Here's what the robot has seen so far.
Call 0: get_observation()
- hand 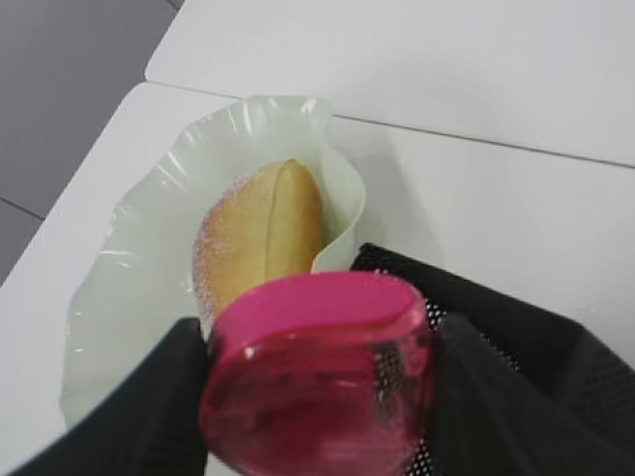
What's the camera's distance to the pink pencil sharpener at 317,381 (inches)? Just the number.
4.2
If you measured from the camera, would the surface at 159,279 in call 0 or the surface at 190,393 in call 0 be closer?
surface at 190,393 in call 0
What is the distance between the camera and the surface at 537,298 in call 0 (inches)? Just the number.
10.7
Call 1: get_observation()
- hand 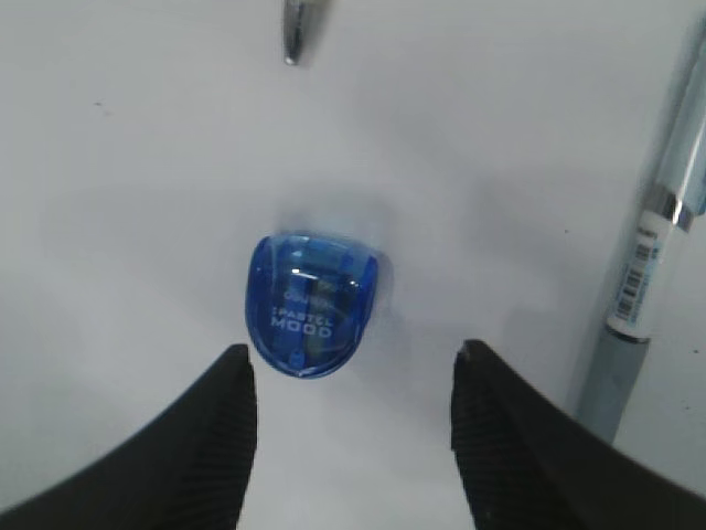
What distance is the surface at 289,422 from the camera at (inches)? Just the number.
7.5
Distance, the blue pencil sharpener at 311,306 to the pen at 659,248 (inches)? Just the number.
3.6
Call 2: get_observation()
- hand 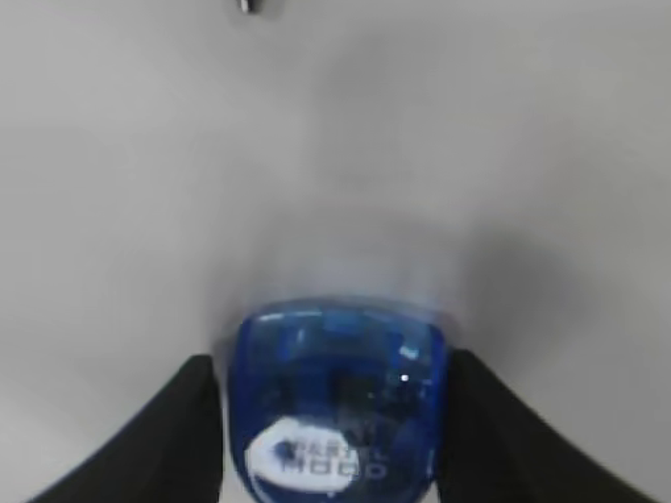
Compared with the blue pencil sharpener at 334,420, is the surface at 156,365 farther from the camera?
yes
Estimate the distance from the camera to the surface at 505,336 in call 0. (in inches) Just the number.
6.1
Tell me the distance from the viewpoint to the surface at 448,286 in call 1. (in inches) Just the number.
6.5
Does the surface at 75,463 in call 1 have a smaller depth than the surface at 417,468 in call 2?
no
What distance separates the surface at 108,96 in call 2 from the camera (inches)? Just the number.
4.4
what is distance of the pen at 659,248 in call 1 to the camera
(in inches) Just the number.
5.6
